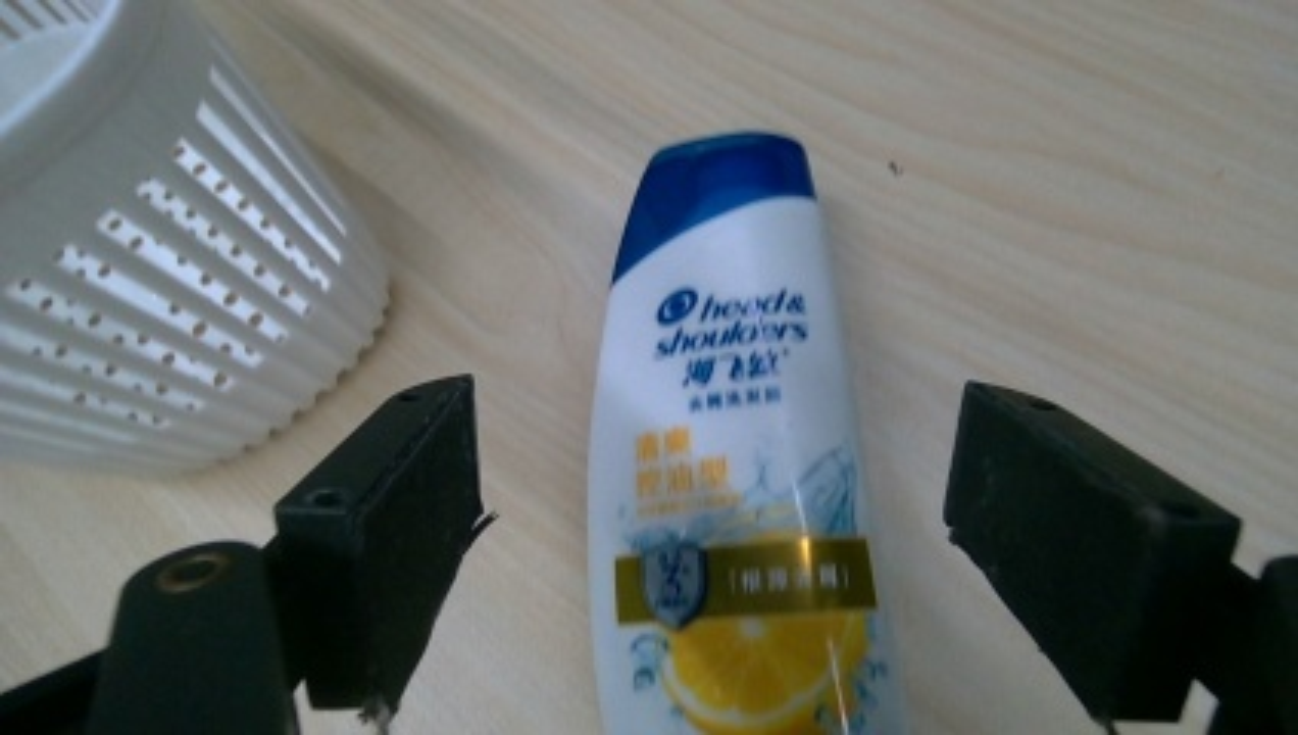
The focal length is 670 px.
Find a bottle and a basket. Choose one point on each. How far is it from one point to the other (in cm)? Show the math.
Bottle: pixel (733, 460), depth ≈ 13.2 cm
Basket: pixel (145, 243), depth ≈ 11.7 cm
Difference across the image ≈ 11.3 cm
Depth difference = 13.2 - 11.7 = 1.5 cm
Straight-line distance = √(difference across the image² + depth difference²) = √(11.3² + 1.5²) = 11.4 cm
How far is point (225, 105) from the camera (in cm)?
11.8
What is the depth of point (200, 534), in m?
0.17
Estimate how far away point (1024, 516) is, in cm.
7.9
